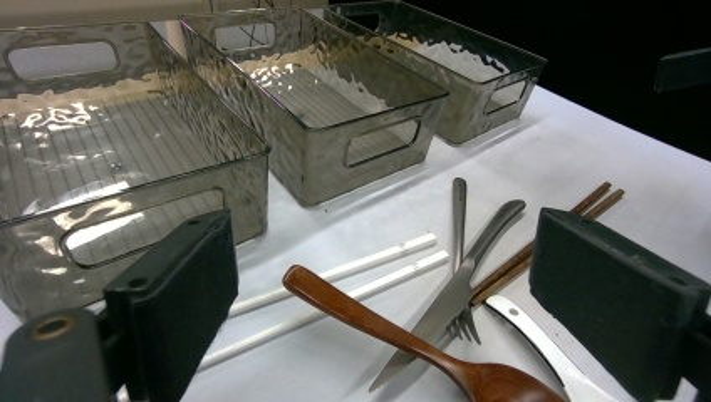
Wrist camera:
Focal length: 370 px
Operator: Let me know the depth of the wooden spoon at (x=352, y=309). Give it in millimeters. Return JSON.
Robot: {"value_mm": 203}
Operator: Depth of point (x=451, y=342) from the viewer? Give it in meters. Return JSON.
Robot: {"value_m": 0.230}
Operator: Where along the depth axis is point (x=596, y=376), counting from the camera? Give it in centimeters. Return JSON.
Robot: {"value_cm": 22.7}
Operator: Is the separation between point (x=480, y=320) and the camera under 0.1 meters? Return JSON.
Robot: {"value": false}
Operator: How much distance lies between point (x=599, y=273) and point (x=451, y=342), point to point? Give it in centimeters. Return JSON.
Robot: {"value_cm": 18.2}
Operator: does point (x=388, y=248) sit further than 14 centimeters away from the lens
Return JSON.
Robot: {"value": true}
